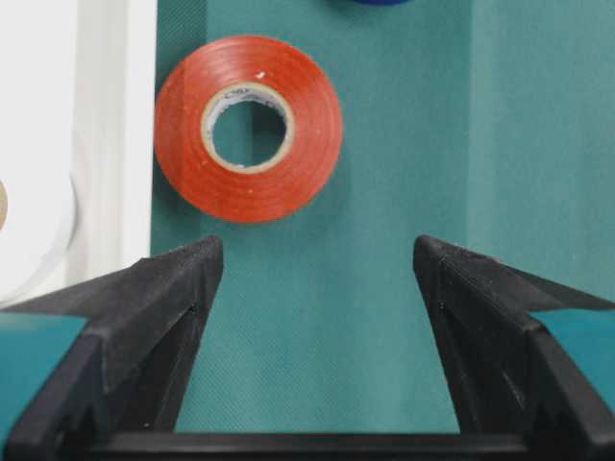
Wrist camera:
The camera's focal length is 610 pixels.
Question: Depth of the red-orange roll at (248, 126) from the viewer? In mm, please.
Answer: 259 millimetres

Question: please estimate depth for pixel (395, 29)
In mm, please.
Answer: 265 millimetres

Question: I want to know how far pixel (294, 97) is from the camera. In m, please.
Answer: 0.242 metres

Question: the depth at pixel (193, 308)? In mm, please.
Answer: 145 millimetres

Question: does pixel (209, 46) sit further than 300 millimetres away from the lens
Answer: no

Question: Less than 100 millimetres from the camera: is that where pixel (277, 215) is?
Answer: no

